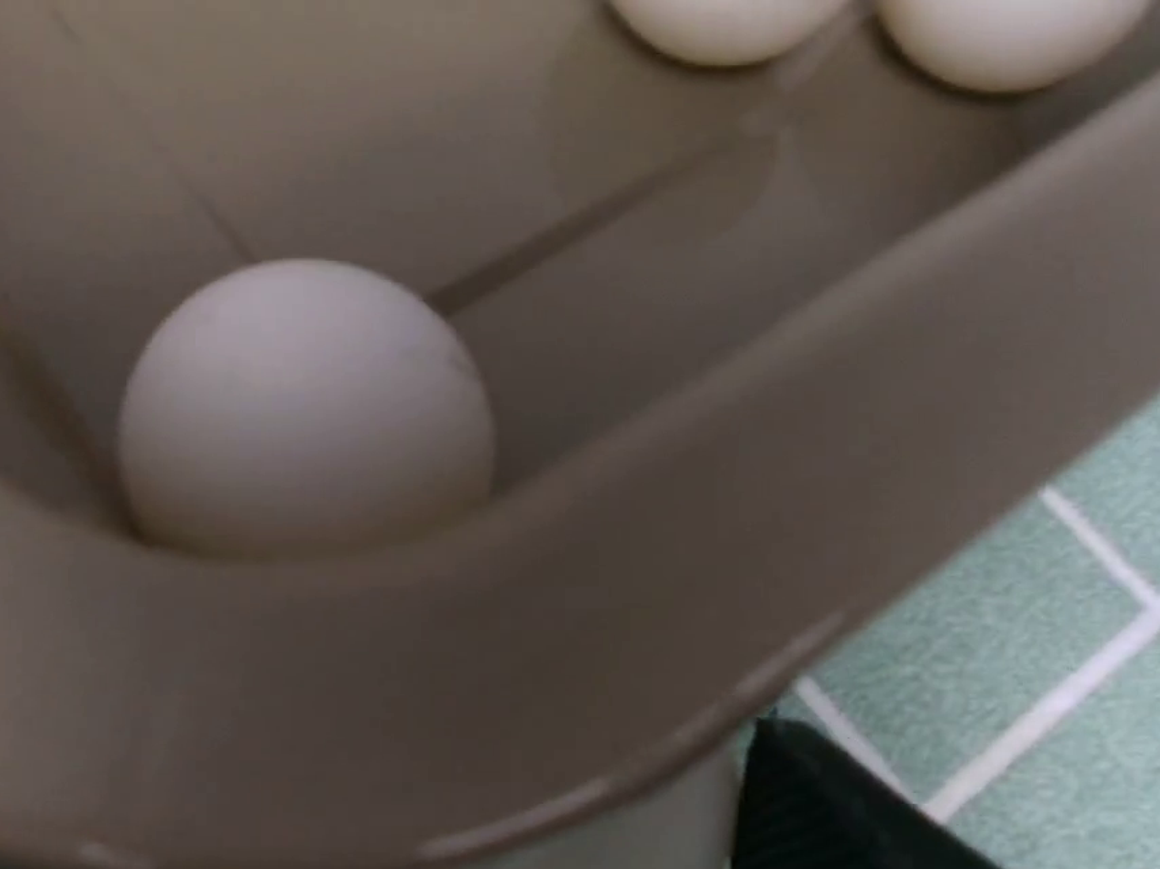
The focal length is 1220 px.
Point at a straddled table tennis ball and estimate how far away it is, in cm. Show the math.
Position in the image: (307, 443)
Endpoints: (120, 426), (482, 388)
Span in the image = sqrt((482 - 120)^2 + (426 - 388)^2) = 364 px
Actual span ≈ 3.8 cm
Depth = focal length * actual span / span in the image = 1220 * 3.8 / 364 = 12.7 cm
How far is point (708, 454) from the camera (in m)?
0.06
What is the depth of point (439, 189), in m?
0.18
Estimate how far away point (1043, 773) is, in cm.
15.3
